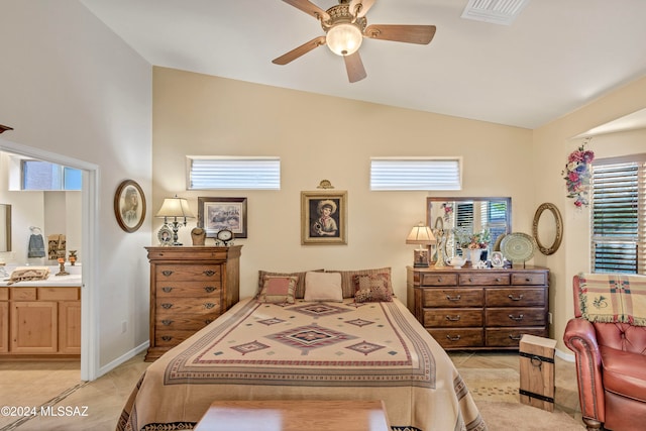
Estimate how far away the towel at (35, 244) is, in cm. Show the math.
Edges: (36, 234), (36, 258)
True span ≈ 28.9 cm
Apparent span = 258 − 234 = 24 px
Focal length ≈ 340 px
Depth = focal length × true span / apparent span = 340 × 28.9 / 24 = 409.4 cm
